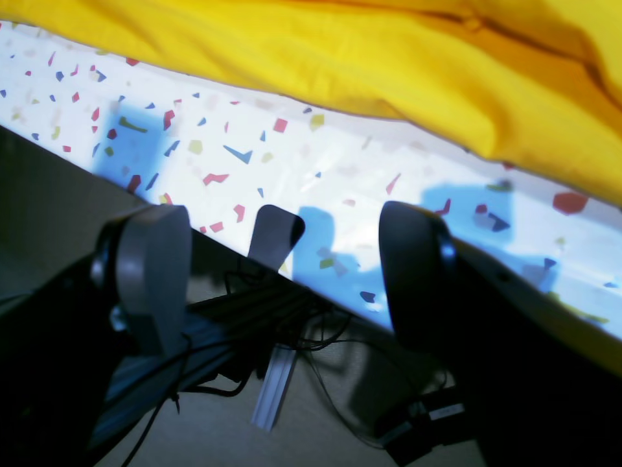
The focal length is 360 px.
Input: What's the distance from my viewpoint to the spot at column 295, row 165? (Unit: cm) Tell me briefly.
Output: Measured from the camera, the spot at column 295, row 165 is 24.3 centimetres away.
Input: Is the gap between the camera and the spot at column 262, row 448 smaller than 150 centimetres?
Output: yes
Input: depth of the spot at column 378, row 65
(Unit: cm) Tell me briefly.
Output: From the lens, the spot at column 378, row 65 is about 21.8 centimetres away.
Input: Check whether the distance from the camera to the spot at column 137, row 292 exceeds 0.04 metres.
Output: yes
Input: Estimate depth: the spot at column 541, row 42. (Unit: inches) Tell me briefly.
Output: The spot at column 541, row 42 appears at a camera distance of 8.0 inches.
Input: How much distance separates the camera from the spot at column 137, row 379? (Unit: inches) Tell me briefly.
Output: The camera sees the spot at column 137, row 379 at a depth of 10.8 inches.
